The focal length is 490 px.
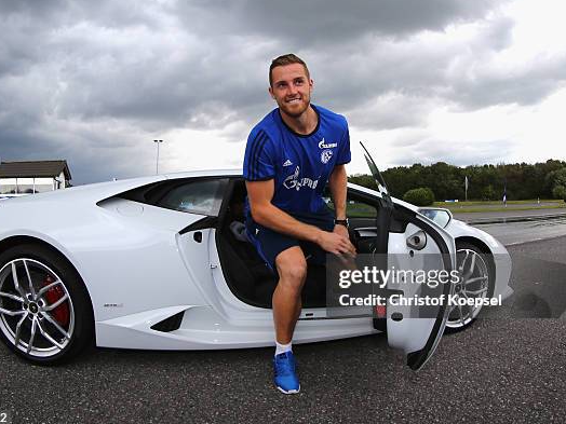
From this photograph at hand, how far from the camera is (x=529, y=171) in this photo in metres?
78.3

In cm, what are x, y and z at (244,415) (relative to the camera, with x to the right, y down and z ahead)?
(-17, 90, 214)

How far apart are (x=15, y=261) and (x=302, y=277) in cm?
163

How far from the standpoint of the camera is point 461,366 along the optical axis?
2747mm

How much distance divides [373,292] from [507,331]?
4.73 ft

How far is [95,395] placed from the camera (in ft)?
7.67

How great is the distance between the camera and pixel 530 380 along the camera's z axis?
8.44 ft

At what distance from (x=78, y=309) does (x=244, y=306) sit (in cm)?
89

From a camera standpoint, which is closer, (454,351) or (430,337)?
(430,337)

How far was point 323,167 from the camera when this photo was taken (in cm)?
259

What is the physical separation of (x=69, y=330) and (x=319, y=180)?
1.59 m

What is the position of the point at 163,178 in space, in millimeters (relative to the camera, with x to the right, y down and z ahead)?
(-710, -199, 2878)

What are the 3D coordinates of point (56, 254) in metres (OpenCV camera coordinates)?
(-1.25, 0.23, 2.65)

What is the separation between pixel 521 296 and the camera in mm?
4500

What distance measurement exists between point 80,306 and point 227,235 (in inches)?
34.8

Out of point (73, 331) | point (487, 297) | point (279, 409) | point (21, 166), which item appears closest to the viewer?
point (279, 409)

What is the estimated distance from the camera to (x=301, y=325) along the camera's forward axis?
2.74m

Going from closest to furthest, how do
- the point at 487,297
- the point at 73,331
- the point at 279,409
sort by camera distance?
1. the point at 279,409
2. the point at 73,331
3. the point at 487,297

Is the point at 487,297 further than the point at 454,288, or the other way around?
the point at 487,297

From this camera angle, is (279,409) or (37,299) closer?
(279,409)

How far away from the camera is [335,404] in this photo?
2272 millimetres

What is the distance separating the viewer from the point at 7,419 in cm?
210

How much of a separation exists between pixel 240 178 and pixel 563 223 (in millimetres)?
14251
